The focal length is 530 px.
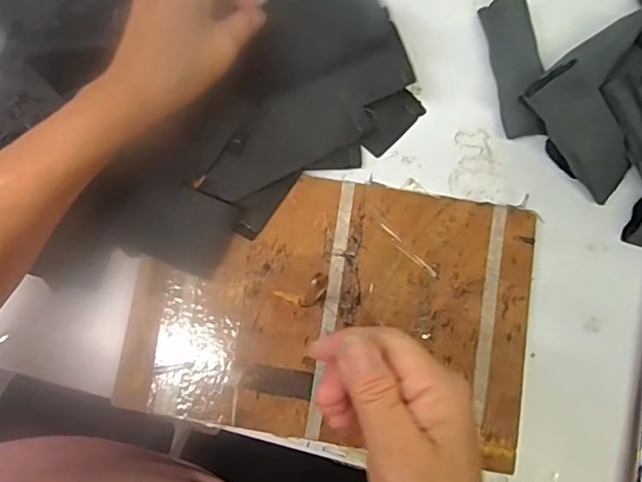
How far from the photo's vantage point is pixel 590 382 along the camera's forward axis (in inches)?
15.47

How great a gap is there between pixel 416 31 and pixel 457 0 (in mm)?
42

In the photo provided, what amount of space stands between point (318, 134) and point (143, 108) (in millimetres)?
128

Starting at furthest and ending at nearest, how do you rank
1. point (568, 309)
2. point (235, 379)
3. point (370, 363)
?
point (568, 309)
point (235, 379)
point (370, 363)

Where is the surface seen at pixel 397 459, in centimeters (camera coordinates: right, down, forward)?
(3.1, 9.2, 23.6)

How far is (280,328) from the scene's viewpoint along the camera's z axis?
36.8cm

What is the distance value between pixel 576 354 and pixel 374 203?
0.177 meters

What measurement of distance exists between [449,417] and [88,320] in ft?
0.964

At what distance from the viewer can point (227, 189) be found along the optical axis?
1.211ft

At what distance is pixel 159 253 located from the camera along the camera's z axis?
36.5 cm

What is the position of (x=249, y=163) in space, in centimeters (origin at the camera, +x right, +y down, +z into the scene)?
(-5.2, -5.5, 37.0)

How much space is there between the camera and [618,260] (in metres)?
0.400

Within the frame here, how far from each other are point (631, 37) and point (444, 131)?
0.139m

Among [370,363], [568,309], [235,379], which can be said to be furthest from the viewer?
[568,309]

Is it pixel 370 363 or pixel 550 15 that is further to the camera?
pixel 550 15

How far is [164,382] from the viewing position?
0.358 meters

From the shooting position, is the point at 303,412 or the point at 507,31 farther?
the point at 507,31

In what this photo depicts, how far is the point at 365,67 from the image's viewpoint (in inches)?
13.80

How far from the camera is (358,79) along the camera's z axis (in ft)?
1.162

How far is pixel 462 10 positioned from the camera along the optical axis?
0.411m

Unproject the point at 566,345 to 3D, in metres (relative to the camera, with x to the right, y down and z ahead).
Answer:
(0.172, 0.072, 0.397)

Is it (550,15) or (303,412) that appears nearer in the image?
(303,412)

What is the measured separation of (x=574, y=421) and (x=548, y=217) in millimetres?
142
